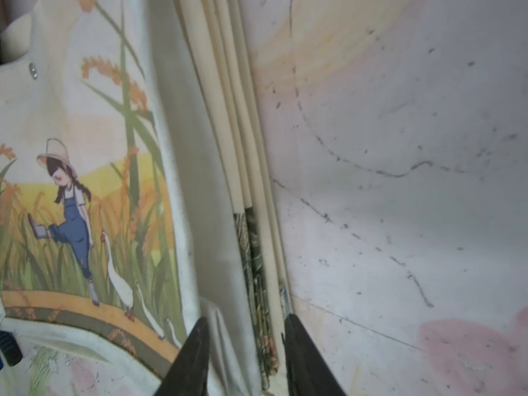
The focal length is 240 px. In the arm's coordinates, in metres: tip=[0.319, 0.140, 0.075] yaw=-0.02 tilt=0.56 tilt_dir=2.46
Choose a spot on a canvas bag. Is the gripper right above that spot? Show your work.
Canvas bag: pixel (57, 95)
Spot straight below the gripper: (290, 268)
Error right in the image ~ -0.159 m
Error up in the image ~ 0.105 m
Image right, in the arm's axes = (cos(yaw), sin(yaw)) = (cos(-0.02), sin(-0.02)) = (1.000, -0.020)
Image up, in the arm's axes = (-sin(yaw), cos(yaw)) = (0.020, 1.000)
Move = error right * image right + error up * image up = -0.159 * (1.000, -0.020) + 0.105 * (0.020, 1.000) = (-0.157, 0.108) m
Target = tip + move = (0.319, 0.140) + (-0.157, 0.108) = (0.162, 0.248) m
Length of the move = sqrt((-0.157)**2 + 0.108**2) = 0.191 m
Lined up (within 0.02 m)? 0.191 >= 0.02, so no
